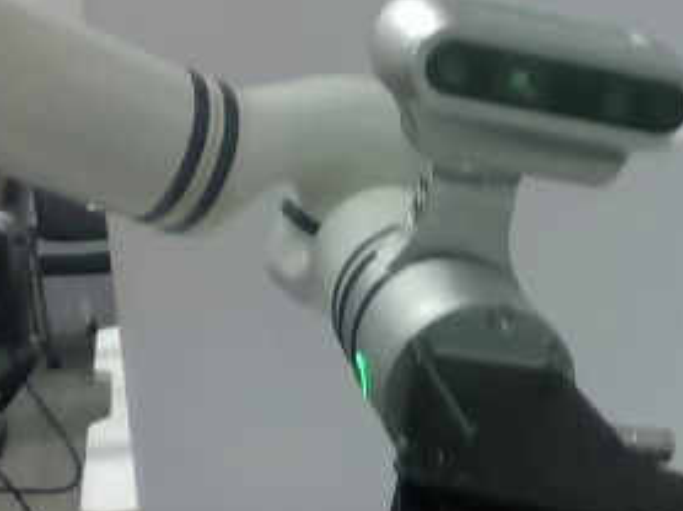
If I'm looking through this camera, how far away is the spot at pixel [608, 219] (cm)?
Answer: 89.9 centimetres
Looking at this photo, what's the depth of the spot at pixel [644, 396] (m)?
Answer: 0.914 metres
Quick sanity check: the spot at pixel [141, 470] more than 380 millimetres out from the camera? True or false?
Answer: True
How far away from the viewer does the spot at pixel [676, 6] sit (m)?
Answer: 0.884 metres
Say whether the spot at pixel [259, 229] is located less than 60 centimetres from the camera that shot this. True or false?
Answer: False
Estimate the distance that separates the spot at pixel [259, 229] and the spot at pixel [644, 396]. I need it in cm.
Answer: 26.0 centimetres
